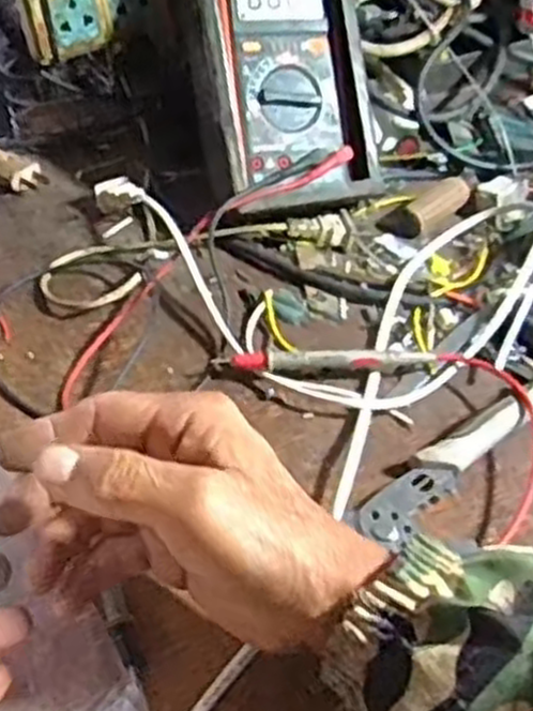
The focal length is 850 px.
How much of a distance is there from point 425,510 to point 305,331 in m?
0.14

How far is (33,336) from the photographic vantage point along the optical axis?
0.51 m

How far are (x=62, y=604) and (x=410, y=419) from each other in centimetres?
22.4

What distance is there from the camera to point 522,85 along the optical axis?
2.395 feet

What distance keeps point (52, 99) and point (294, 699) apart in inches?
19.22

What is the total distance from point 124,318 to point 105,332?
0.02m

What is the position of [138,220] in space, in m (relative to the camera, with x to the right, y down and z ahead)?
(-0.092, -0.095, 0.597)

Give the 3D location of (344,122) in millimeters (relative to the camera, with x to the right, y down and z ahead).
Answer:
(50, -157, 589)

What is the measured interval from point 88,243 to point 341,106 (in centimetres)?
19.6

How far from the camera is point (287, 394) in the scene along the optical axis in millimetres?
477

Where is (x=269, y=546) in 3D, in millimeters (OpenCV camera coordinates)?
(0, 66, 290)

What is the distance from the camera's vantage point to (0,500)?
0.33 metres

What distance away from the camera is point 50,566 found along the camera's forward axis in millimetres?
325

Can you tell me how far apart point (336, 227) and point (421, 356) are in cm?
12.9

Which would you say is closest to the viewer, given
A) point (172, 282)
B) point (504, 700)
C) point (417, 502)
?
point (504, 700)

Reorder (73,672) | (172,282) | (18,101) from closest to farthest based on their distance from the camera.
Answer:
(73,672)
(172,282)
(18,101)

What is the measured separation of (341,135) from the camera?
588 mm

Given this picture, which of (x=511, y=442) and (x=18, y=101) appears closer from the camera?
(x=511, y=442)

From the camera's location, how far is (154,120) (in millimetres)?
655

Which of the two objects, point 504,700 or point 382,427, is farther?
point 382,427

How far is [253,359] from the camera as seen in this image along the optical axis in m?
0.47

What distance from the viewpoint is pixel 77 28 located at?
578mm
